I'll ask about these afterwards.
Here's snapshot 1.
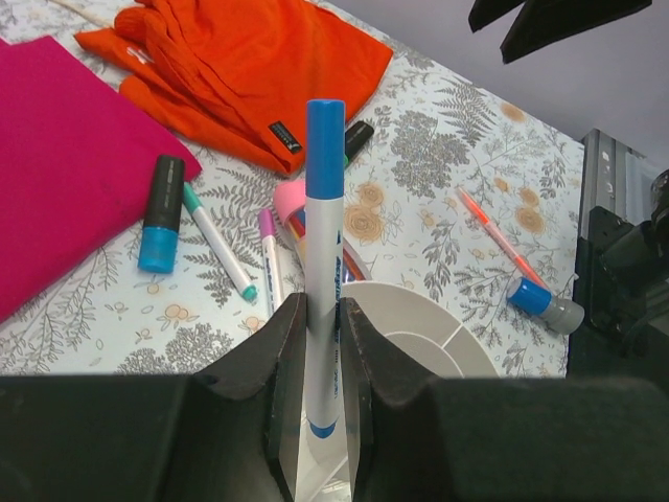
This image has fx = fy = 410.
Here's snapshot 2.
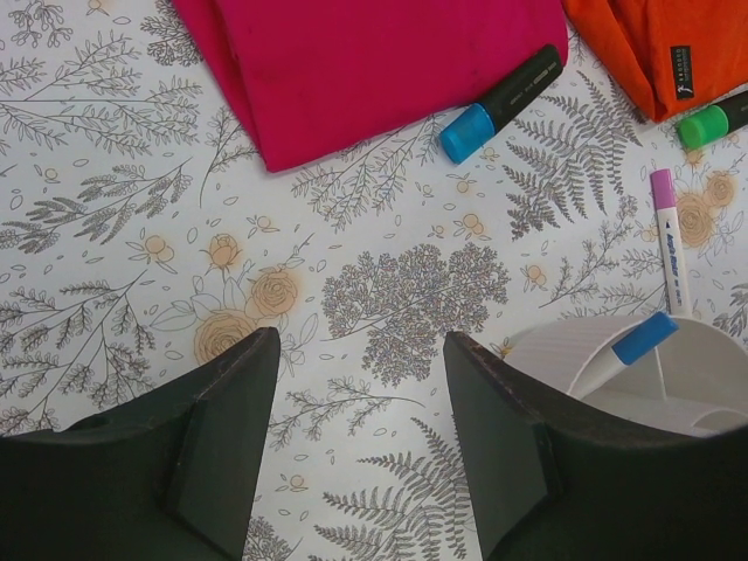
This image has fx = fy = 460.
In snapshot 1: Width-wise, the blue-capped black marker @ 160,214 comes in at 0.025 metres.
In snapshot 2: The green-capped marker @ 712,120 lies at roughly 0.354 metres from the camera.
